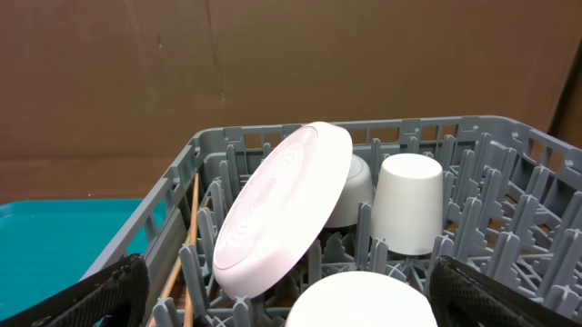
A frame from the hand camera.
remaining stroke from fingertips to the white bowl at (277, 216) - 111 mm.
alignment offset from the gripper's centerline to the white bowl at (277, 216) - 8 mm left; 56 mm down.
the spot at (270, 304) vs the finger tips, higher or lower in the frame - Lower.
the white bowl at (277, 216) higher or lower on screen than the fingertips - Higher.
